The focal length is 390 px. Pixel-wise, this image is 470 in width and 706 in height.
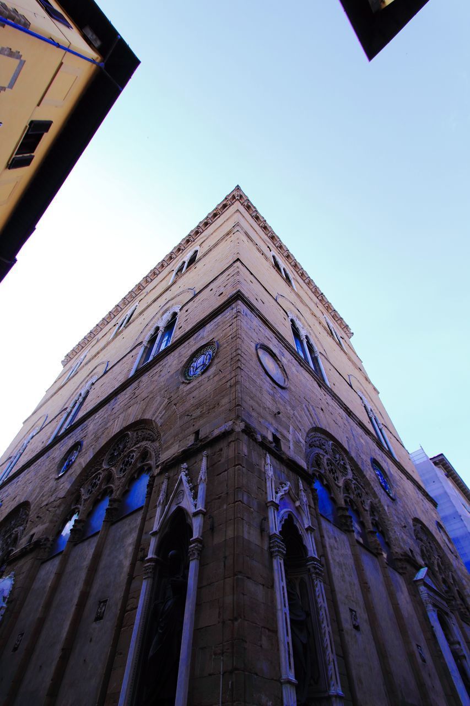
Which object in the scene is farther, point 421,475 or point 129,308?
point 421,475

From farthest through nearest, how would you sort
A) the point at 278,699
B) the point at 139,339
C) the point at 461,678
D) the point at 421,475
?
the point at 421,475 > the point at 139,339 > the point at 461,678 > the point at 278,699

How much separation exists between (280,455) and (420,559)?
21.2ft

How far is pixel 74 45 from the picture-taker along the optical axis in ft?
26.5

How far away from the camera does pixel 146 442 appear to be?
7.84 metres

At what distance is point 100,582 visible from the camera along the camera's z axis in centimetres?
626

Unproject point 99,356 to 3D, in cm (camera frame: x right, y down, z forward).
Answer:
(-613, 14, 1770)

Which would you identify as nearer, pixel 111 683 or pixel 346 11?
pixel 111 683

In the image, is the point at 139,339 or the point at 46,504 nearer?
the point at 46,504

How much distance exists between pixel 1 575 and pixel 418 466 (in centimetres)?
2278

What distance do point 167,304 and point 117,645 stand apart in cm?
1051

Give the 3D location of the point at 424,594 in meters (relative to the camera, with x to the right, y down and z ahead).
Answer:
(4.03, 5.13, 8.33)

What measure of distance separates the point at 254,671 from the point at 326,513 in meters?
3.84

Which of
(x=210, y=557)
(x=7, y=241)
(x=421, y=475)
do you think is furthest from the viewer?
(x=421, y=475)

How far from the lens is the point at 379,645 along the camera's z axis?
6211 millimetres

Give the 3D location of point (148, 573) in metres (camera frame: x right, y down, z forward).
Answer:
(-1.11, 2.82, 5.00)

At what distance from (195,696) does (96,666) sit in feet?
7.31

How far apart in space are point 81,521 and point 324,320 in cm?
1394

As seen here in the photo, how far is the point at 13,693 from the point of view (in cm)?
606

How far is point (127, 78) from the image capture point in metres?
9.87

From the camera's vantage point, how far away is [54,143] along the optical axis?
9.34 metres

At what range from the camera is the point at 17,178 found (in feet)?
28.6

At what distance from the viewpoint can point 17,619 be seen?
7.38 meters
